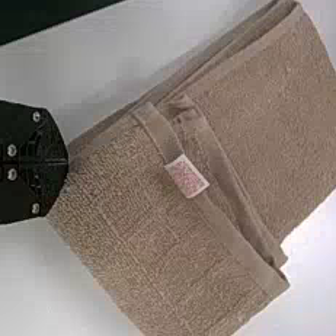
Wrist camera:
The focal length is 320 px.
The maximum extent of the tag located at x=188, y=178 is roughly three centimetres.
